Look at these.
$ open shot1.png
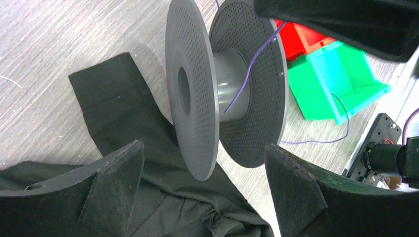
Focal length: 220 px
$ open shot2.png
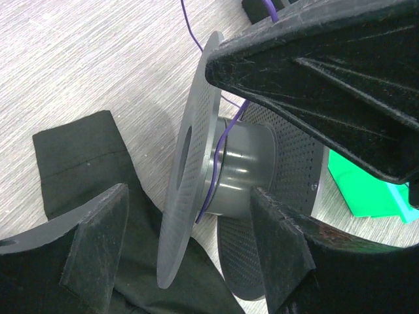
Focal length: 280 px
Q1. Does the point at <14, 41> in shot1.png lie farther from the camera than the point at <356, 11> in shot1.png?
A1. yep

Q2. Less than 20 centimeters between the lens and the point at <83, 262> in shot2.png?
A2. yep

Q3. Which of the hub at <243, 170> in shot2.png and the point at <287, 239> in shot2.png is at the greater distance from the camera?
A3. the hub at <243, 170> in shot2.png

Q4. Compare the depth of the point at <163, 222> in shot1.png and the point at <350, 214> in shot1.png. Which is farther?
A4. the point at <163, 222> in shot1.png

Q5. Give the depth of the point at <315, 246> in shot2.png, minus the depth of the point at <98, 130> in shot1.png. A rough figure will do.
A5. -24 centimeters

